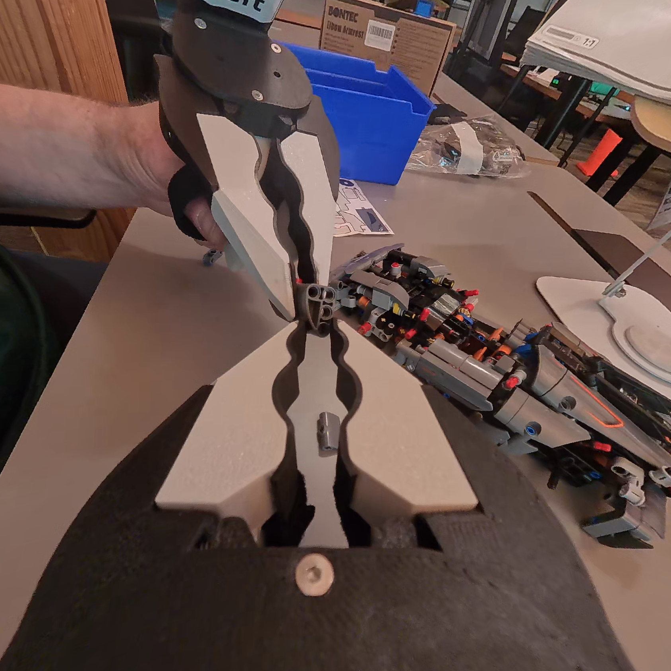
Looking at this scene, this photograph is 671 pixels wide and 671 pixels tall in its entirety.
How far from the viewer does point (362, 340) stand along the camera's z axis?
11.6 centimetres

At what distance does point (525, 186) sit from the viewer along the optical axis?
2.017 ft

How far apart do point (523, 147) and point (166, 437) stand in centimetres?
92.8

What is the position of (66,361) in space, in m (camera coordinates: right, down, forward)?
(-0.181, 0.018, 0.204)

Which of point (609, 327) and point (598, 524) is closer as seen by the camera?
point (598, 524)

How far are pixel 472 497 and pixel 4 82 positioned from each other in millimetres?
717

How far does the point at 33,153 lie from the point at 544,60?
0.42m

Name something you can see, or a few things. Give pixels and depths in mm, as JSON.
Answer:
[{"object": "plastic bag", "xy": [469, 145], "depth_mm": 546}, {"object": "sticker sheet", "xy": [362, 215], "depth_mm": 419}]

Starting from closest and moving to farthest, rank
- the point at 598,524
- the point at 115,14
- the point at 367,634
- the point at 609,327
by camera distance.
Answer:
the point at 367,634
the point at 598,524
the point at 609,327
the point at 115,14

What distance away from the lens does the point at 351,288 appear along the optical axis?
0.951 feet

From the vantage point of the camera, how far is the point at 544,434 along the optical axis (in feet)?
0.64

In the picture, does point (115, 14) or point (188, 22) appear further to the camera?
point (115, 14)

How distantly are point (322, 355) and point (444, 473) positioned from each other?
18.9 centimetres

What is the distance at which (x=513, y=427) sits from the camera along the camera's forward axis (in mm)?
200

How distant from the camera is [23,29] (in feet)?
1.34

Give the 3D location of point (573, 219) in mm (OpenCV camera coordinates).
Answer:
(384, -184, 554)

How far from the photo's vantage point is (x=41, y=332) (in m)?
0.21

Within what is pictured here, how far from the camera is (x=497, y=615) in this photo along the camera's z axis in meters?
0.04
